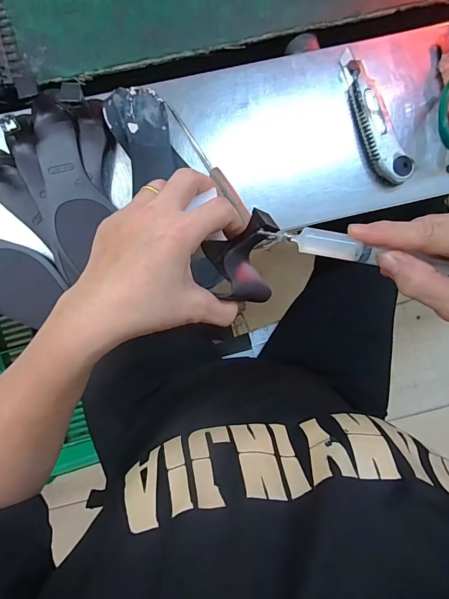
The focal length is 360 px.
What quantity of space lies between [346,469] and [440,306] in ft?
0.403

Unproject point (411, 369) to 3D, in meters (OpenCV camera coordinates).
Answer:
(0.677, 0.252, 1.307)

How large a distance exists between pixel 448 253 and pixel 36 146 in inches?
15.88

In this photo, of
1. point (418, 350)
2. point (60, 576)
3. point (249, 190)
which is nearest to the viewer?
point (60, 576)

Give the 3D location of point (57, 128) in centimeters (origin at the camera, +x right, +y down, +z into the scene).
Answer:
(-18.0, -18.5, 38.8)

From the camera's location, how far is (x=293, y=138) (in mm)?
420

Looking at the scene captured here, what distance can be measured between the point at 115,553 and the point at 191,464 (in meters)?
0.063

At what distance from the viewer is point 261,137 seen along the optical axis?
16.42 inches

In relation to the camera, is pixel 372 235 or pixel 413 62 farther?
pixel 413 62

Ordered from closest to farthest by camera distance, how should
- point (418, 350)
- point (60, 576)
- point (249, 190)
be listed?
point (60, 576) < point (249, 190) < point (418, 350)

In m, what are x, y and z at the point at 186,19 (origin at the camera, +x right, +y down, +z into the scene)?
(-0.046, -0.337, 0.434)

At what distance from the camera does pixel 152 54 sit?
1.433ft

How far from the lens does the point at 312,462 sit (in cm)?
24.5

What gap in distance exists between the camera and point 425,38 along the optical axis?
43.1 cm

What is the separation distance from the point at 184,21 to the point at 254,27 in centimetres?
8.5

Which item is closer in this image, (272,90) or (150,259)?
(150,259)

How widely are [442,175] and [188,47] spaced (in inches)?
13.62

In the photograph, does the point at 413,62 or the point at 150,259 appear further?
the point at 413,62

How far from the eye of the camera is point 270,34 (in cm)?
44.1

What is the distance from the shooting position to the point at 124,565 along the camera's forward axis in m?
0.190

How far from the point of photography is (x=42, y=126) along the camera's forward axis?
1.273 ft

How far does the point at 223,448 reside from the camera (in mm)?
248

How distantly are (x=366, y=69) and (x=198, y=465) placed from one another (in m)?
0.458
